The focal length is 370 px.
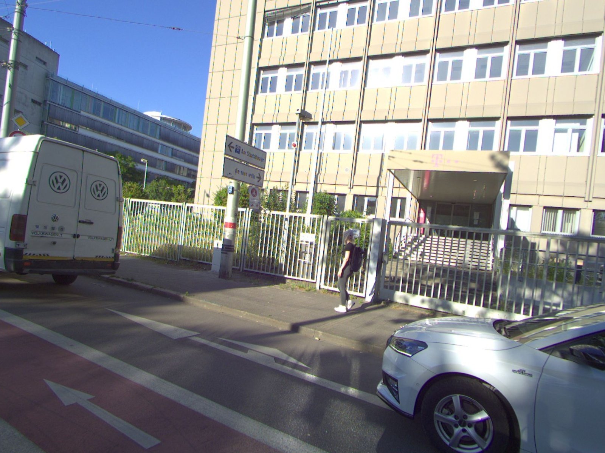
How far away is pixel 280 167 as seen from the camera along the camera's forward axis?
3035cm

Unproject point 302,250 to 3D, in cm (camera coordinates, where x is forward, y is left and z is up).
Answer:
(1075, 0, -68)

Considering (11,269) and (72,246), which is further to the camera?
(72,246)

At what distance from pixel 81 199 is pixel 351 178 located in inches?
902

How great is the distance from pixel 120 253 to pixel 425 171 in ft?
42.7

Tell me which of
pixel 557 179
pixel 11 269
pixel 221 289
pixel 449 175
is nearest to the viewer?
pixel 11 269

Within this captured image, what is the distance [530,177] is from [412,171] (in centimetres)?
1116

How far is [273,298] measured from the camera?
8.42m

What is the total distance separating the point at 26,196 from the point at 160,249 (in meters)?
7.70

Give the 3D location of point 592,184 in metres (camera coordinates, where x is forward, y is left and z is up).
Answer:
(21.86, -16.44, 2.27)

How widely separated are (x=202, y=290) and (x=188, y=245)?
4.65m

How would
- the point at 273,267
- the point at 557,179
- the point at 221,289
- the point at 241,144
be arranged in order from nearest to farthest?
the point at 221,289, the point at 241,144, the point at 273,267, the point at 557,179

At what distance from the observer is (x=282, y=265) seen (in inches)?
435

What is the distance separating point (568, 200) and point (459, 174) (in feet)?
35.1

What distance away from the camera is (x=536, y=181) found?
23.1 meters

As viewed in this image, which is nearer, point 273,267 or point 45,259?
point 45,259

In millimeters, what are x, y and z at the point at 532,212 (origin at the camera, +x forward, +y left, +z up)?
(23054, -13866, 788)

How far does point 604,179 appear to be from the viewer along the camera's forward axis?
21810 millimetres

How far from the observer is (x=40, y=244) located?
5645mm

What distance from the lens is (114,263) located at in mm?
6794

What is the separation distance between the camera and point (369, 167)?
27414 millimetres

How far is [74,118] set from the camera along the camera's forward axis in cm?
6183
